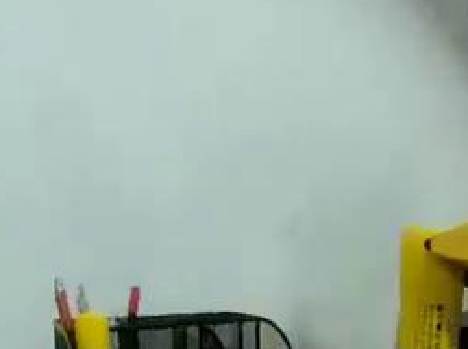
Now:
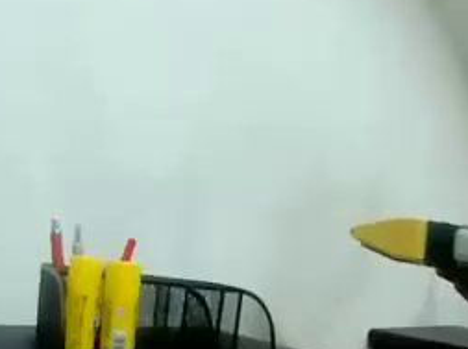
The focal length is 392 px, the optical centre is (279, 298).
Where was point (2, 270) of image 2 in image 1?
[20, 325]
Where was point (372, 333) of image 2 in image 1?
hidden
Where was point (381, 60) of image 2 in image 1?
[374, 54]
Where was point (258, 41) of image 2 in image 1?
[244, 56]
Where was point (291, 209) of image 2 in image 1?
[305, 221]
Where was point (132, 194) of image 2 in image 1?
[139, 231]
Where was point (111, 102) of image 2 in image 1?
[104, 142]
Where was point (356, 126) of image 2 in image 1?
[359, 125]
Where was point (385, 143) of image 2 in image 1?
[392, 137]
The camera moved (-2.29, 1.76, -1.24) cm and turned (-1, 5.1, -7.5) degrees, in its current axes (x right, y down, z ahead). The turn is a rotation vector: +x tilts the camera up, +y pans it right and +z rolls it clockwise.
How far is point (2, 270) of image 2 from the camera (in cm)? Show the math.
Same point in image 1: (20, 325)
Lens distortion: too large to triangulate
Depth by eye ≈ 44.6 cm
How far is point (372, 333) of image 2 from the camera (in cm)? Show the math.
Same point in image 1: hidden, so can't triangulate
Depth by eye ≈ 129.0 cm
